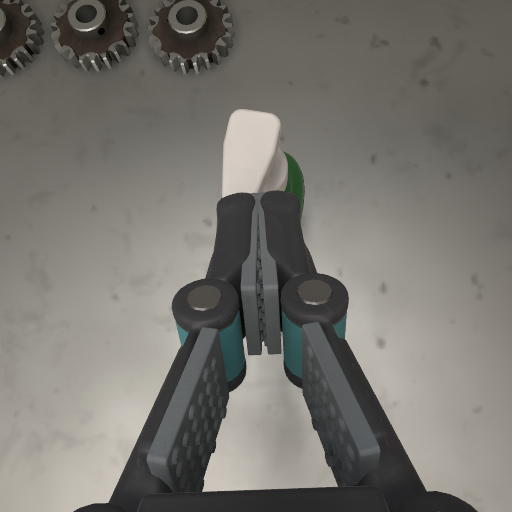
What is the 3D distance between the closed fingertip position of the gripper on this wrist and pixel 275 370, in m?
0.208

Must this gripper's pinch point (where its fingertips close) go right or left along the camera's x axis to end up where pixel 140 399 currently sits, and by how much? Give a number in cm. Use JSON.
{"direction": "left", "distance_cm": 8.3}

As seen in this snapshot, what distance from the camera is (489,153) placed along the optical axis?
357 mm

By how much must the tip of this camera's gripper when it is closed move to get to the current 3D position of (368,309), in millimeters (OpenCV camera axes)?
(80, 40, 197)

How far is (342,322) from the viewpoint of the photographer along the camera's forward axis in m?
0.100

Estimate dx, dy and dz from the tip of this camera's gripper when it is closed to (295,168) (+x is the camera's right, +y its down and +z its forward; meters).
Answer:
(0.022, -0.050, 0.134)

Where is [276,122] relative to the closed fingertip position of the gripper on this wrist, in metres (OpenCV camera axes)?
(0.007, -0.053, 0.053)

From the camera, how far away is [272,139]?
188 millimetres

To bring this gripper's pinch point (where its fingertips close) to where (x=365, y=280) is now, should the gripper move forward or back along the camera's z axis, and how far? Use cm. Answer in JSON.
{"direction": "forward", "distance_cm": 20.2}

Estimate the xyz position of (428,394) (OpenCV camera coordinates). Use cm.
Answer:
(11.9, 9.6, 31.8)

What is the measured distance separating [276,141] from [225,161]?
2.3 centimetres

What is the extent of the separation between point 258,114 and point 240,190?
0.112ft

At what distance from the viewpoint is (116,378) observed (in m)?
0.330

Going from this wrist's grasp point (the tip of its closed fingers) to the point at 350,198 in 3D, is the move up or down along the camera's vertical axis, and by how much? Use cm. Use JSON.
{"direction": "up", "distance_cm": 4.3}

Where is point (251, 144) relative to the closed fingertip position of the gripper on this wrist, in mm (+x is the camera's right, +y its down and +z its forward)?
(-3, -44, 51)

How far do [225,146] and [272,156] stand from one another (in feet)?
0.065

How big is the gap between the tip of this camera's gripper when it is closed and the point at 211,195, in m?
0.230

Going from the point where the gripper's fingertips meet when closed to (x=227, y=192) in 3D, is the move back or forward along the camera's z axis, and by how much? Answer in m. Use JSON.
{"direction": "forward", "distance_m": 0.047}

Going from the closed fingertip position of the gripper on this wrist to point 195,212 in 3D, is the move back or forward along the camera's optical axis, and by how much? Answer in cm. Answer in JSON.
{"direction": "forward", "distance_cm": 22.0}

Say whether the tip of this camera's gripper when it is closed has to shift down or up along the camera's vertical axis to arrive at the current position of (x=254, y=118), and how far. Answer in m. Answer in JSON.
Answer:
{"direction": "up", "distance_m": 0.055}
